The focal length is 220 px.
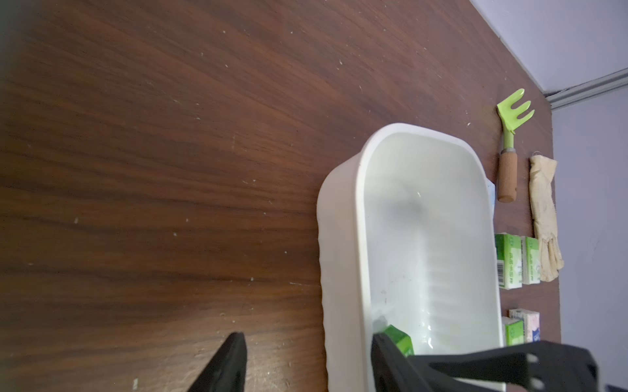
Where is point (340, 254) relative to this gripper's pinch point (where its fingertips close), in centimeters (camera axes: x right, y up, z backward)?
(1.7, 2.3, -4.4)

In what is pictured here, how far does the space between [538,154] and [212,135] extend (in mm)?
694

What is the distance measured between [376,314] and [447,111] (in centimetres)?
27.3

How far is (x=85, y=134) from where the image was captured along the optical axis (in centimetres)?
11.2

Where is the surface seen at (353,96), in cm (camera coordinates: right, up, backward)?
(3.8, 10.2, -21.3)

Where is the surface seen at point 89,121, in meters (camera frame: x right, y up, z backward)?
(-0.116, 0.043, -0.113)

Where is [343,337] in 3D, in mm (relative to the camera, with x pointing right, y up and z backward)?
(19, -77, -140)

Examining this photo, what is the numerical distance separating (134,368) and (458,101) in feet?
1.435

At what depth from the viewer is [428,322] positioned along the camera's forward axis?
0.236 m

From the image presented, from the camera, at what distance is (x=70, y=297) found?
106mm

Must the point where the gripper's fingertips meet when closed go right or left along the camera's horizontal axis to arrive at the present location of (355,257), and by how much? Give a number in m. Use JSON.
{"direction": "right", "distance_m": 0.023}

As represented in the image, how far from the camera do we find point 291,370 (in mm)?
162

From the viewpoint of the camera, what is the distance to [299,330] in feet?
0.550

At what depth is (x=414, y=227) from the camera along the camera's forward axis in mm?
239

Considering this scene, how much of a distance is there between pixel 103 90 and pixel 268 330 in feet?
0.541

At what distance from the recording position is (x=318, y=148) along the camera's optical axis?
188 mm

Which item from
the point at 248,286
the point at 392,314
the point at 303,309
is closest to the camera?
the point at 248,286

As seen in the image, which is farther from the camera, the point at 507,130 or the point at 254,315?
the point at 507,130

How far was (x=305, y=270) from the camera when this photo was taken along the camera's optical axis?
6.82 inches

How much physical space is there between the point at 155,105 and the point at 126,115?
16 millimetres

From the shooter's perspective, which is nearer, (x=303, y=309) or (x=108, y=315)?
(x=108, y=315)

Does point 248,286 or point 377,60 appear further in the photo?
point 377,60

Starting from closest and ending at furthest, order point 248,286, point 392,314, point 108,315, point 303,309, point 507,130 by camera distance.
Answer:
point 108,315
point 248,286
point 303,309
point 392,314
point 507,130

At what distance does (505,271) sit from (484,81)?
0.298 metres

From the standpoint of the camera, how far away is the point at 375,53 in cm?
23.4

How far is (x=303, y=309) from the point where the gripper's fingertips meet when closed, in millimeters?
79

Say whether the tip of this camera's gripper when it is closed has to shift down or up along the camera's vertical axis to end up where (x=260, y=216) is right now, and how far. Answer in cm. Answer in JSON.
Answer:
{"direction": "up", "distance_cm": 4.5}
